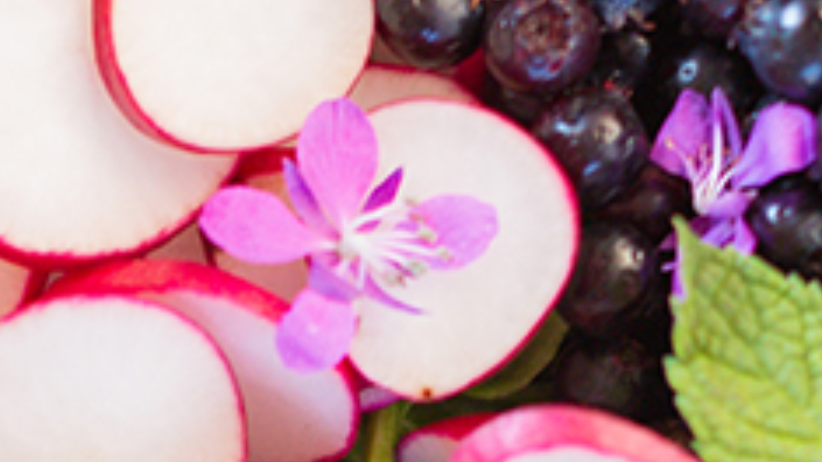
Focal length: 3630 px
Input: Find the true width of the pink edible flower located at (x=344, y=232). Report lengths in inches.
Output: 1.1 inches
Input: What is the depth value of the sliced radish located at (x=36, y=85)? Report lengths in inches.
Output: 13.6 inches
